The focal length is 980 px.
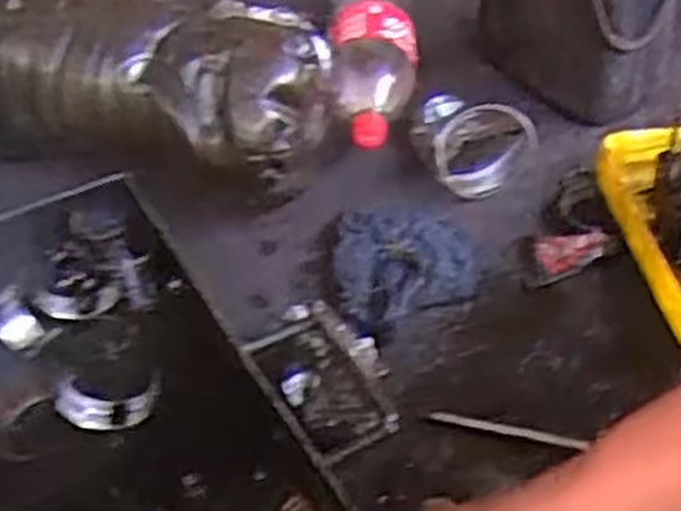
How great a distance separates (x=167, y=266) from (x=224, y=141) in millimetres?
118

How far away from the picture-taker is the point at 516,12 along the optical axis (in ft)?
3.48

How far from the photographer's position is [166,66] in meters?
0.85

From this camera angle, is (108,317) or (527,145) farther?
(527,145)

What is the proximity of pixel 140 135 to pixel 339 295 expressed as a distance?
233mm

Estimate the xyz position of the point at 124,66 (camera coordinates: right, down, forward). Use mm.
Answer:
(-184, -162, 855)

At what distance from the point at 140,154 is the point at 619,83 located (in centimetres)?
47.9

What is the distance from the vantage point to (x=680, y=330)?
0.76 metres

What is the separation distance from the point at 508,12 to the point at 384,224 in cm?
32.4

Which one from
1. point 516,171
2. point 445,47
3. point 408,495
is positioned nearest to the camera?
point 408,495

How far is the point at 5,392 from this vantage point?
761 mm

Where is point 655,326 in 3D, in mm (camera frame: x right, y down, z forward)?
(260, 58, 795)

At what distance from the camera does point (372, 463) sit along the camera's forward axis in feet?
2.37

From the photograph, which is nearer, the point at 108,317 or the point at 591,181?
the point at 108,317

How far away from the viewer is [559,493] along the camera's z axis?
39.2cm

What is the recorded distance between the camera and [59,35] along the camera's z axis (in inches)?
34.17

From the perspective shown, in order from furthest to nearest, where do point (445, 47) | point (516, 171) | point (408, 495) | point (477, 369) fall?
point (445, 47) > point (516, 171) > point (477, 369) > point (408, 495)

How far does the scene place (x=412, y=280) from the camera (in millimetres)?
835

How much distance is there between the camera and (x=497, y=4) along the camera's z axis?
1064 millimetres

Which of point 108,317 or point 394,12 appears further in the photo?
point 394,12

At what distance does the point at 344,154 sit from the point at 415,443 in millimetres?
308

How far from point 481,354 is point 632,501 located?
16.91 inches

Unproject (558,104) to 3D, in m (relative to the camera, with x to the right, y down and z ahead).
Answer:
(0.218, -0.151, 0.972)
